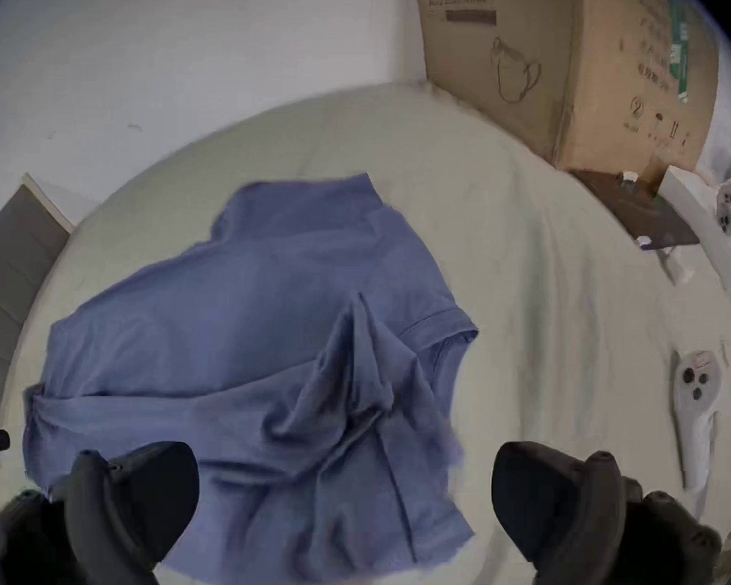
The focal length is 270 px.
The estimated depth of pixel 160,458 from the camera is 0.06 metres.
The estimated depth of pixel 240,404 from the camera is 0.19 metres.
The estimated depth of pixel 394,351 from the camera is 0.19 metres.
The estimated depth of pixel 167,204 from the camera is 0.41 metres.
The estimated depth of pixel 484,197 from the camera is 0.28 metres.
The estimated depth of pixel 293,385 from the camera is 0.19 metres.
